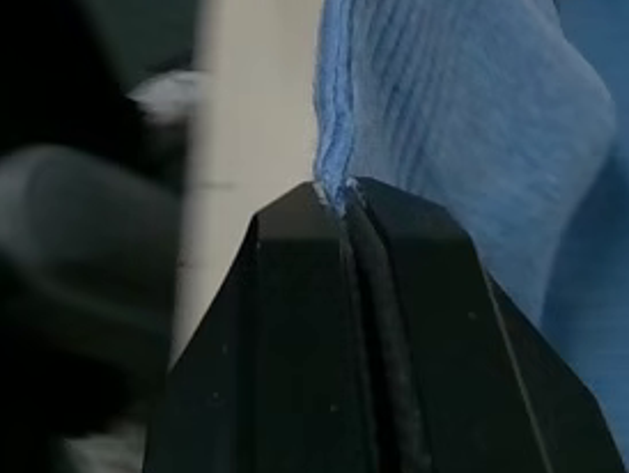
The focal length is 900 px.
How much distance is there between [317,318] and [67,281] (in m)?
0.392

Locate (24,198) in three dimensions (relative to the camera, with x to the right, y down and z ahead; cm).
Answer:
(-14.1, -1.8, 42.9)

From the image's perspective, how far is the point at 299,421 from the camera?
0.203ft

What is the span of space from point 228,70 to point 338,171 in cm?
19.7

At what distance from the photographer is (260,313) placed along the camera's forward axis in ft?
0.224

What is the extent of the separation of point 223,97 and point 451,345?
22.4 centimetres

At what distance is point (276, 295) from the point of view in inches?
2.74

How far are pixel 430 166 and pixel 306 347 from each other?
63 millimetres

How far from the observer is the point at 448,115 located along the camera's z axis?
0.422 feet

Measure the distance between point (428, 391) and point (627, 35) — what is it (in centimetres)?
20.6

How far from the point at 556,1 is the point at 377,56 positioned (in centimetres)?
16.0

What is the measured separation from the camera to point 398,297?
7.0 cm

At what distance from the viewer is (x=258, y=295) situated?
70 millimetres

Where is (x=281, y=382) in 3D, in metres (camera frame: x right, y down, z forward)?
(-0.002, 0.010, 0.064)

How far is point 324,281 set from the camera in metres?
0.071

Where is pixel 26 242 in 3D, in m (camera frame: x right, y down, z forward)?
(-0.137, 0.003, 0.423)

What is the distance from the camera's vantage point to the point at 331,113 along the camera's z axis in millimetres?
106

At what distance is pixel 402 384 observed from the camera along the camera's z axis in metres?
0.065
